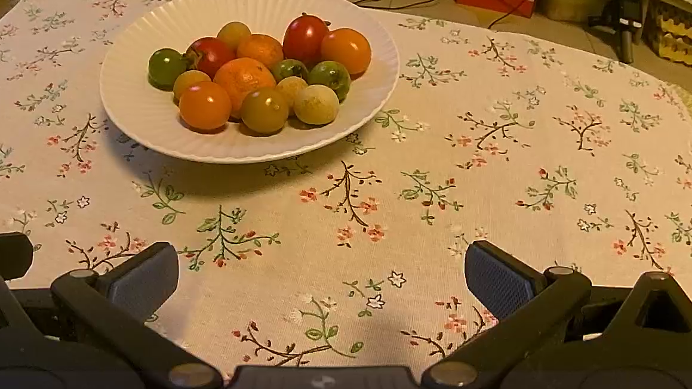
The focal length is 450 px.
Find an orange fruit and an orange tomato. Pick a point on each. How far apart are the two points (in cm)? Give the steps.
Orange fruit: at (260, 47), depth ≈ 31.6 cm
Orange tomato: at (346, 47), depth ≈ 29.7 cm
Offset in the image plane ≈ 6.2 cm
Depth offset = 31.6 − 29.7 = 1.9 cm
Total distance = √(offset in the image plane² + depth offset²) = √(6.2² + 1.9²) = 6.5 cm
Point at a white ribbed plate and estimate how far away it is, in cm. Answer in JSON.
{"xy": [144, 111], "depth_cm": 27.1}
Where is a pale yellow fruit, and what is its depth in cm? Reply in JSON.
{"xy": [293, 85], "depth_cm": 28.1}
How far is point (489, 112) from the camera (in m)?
0.32
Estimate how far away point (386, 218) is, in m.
0.26
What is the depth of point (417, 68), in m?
0.36
